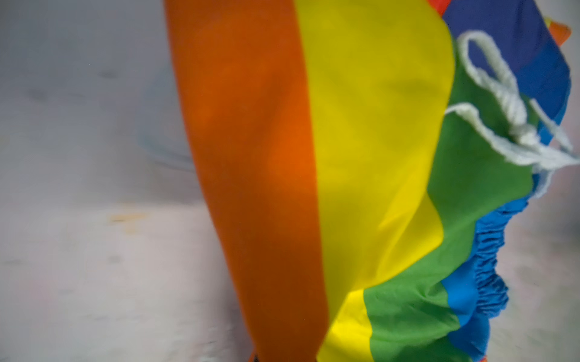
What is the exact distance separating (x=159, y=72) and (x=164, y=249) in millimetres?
111

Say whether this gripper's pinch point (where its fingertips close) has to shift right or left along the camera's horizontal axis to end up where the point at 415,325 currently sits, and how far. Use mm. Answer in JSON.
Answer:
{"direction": "right", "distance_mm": 118}

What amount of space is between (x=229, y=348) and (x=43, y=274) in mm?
138

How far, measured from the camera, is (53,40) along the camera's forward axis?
118 millimetres

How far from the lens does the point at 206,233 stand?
0.149 metres

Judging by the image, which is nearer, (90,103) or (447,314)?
(90,103)

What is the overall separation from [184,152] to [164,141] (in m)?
0.014

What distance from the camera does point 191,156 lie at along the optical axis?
0.140 metres

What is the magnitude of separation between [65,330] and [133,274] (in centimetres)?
5.8

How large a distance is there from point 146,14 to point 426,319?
0.301 m

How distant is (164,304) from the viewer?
151 mm

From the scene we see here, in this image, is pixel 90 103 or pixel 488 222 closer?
pixel 90 103

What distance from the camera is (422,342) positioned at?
0.186 meters

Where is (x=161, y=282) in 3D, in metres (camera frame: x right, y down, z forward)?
(-0.088, 0.058, 0.149)

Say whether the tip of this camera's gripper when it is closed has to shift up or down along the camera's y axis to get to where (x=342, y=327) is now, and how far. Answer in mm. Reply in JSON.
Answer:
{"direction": "down", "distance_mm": 55}

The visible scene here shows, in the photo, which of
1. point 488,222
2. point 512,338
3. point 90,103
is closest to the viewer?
point 90,103

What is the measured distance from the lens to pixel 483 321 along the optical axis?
0.200m

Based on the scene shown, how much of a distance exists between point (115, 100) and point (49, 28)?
0.046 m

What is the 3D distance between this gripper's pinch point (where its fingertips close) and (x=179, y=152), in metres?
0.114

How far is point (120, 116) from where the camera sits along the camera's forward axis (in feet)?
0.424

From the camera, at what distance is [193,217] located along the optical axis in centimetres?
14.6

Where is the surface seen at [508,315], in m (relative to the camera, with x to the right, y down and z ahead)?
(0.252, 0.123, 0.225)

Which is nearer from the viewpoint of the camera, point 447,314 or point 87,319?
point 87,319

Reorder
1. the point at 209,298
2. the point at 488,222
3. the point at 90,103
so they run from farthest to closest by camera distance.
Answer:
the point at 488,222, the point at 209,298, the point at 90,103

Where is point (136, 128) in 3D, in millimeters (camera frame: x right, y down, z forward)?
(-95, -42, 132)

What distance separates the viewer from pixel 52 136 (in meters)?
0.124

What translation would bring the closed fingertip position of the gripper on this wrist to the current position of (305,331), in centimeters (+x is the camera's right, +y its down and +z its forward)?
(1.7, 3.6, 4.6)
